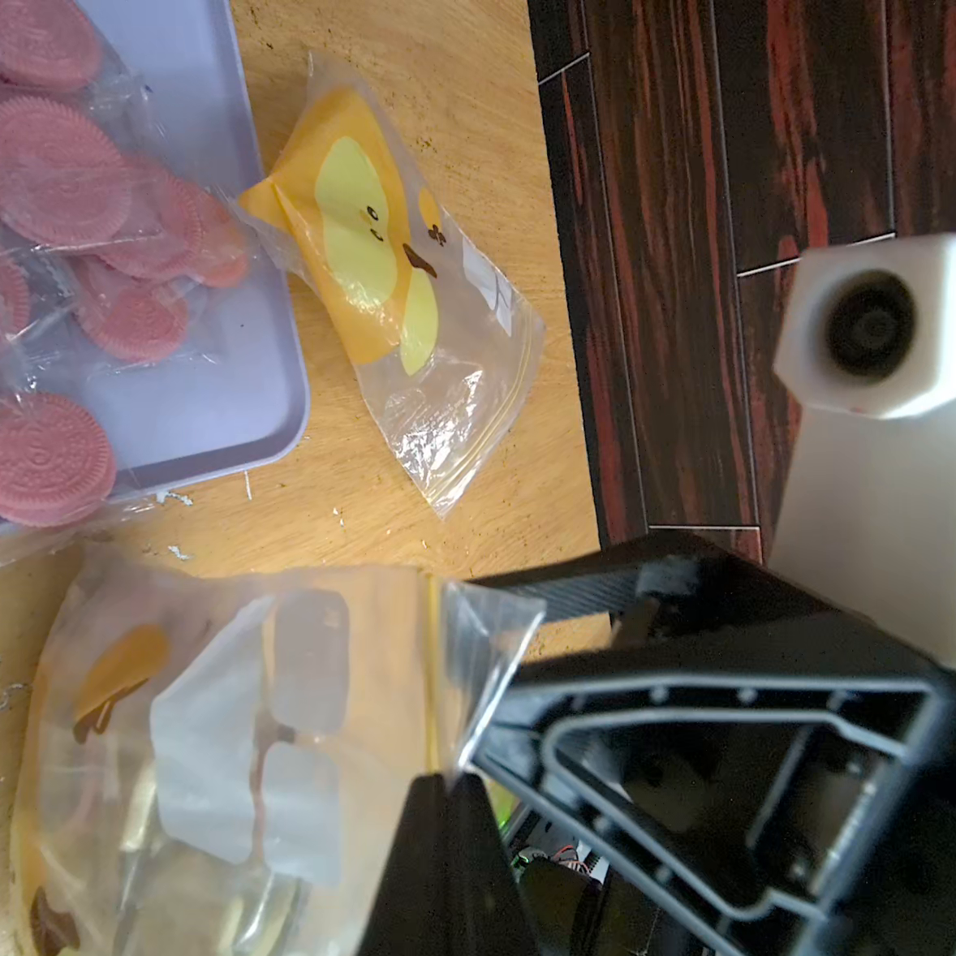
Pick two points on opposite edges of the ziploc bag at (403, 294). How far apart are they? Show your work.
Real span ~ 19.7 cm
Edge pixels: (293, 134), (502, 437)
Span in pixels = sqrt((502 - 293)**2 + (437 - 134)**2) = 368 px
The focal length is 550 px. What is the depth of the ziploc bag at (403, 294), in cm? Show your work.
Depth = focal length * real span / span in pixels = 550 * 19.7 / 368 = 29.4 cm
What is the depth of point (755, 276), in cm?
49.1
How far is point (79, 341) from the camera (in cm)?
21.0
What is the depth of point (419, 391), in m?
0.307
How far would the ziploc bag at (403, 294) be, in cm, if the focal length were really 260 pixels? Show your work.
Depth = focal length * real span / span in pixels = 260 * 19.7 / 368 = 13.9 cm
